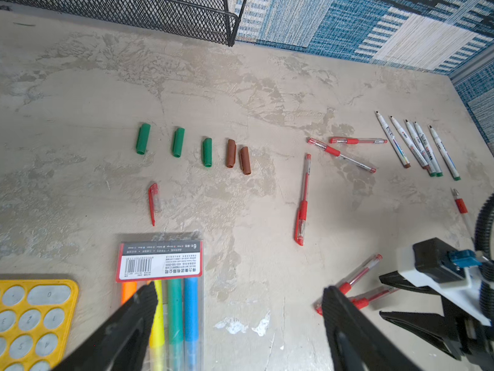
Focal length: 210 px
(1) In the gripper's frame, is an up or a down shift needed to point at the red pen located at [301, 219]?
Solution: down
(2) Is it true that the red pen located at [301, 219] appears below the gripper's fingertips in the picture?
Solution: no
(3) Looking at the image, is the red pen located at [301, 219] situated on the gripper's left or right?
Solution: right
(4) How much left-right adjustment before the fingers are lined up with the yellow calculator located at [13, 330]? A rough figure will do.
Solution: left by 0.21 m
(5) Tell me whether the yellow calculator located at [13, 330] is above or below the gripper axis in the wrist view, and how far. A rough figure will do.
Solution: down by 0.11 m
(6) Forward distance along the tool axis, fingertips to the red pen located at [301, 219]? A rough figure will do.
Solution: about 0.20 m
